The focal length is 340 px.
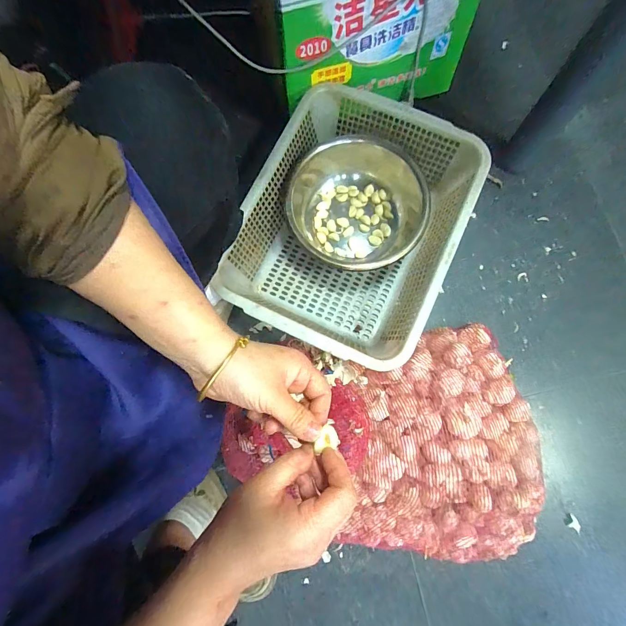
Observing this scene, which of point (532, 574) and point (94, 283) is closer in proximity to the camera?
point (94, 283)

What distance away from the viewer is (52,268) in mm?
254

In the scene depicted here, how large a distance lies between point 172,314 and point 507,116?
95.1cm

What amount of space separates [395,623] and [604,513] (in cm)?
43.1

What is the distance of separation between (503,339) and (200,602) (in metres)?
0.667

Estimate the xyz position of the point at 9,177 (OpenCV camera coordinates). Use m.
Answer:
(-0.185, -0.082, 0.209)

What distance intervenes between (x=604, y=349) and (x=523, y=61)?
2.263ft

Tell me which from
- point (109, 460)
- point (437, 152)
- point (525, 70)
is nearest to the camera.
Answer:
point (109, 460)

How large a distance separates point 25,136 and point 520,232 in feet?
2.688

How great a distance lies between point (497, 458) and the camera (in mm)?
575

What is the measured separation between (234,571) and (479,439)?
48.5 centimetres

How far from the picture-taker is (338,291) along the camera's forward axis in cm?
72.5

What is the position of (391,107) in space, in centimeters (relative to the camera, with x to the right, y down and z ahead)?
(15.2, -39.8, 66.4)

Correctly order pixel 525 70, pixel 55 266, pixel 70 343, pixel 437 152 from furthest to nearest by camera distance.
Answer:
1. pixel 525 70
2. pixel 437 152
3. pixel 70 343
4. pixel 55 266

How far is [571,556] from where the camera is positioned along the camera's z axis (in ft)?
2.000

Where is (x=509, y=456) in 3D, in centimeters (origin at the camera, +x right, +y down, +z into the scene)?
(32.7, 23.9, 57.0)

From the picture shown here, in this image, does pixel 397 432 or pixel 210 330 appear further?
pixel 397 432

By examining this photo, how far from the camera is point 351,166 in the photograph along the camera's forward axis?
739 mm

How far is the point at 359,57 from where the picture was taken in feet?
2.139

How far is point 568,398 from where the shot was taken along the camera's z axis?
2.214ft

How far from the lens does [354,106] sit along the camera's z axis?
0.683 meters

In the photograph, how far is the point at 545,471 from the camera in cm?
64.6
